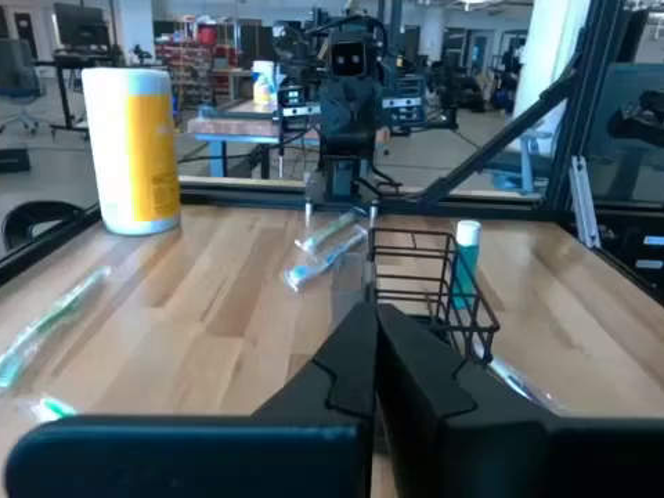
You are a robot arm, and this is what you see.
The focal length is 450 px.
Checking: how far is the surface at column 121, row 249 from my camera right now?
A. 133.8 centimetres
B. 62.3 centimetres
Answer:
B. 62.3 centimetres
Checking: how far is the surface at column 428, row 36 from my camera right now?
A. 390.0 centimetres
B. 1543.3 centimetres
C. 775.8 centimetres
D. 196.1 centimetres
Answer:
A. 390.0 centimetres
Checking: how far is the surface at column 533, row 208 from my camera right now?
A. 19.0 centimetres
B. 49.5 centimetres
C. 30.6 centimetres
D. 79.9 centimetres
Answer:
D. 79.9 centimetres
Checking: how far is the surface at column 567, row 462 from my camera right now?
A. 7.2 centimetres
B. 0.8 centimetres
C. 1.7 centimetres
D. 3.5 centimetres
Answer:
D. 3.5 centimetres
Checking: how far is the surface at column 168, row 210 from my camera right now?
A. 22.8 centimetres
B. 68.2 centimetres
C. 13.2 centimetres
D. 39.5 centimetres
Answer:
B. 68.2 centimetres
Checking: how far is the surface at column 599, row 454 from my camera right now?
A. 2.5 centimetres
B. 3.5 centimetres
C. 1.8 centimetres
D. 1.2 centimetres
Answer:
B. 3.5 centimetres
